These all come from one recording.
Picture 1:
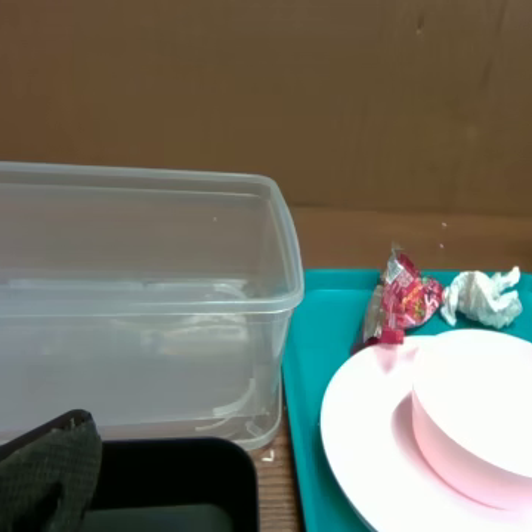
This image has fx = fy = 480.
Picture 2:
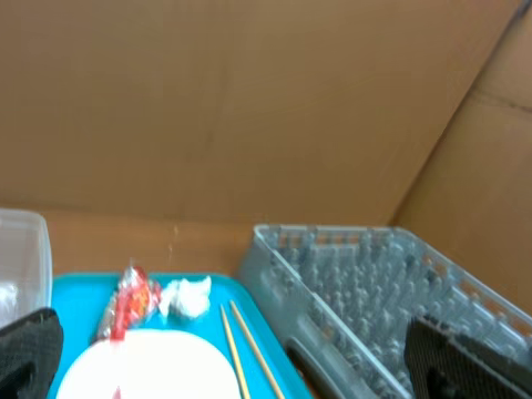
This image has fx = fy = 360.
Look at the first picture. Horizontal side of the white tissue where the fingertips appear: left
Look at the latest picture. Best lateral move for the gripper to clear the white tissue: right.
